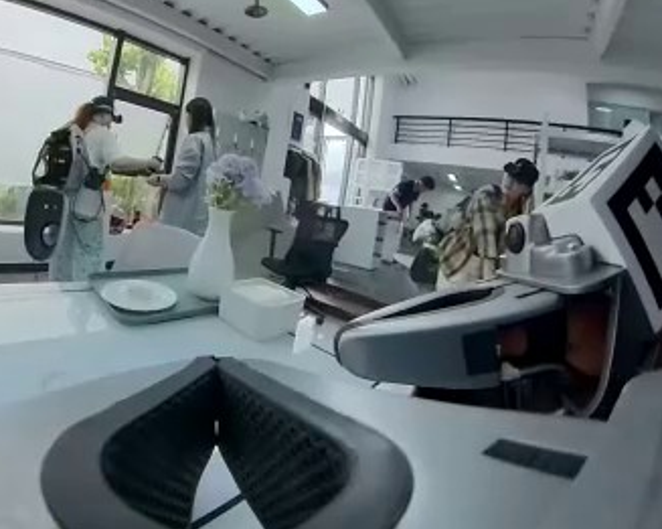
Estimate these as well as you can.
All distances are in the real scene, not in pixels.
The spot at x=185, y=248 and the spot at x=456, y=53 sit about 10.9 feet from each other.
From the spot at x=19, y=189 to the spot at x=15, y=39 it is 4.8 feet.
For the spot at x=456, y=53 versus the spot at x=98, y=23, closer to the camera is the spot at x=98, y=23.
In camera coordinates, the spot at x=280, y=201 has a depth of 12.8 feet.
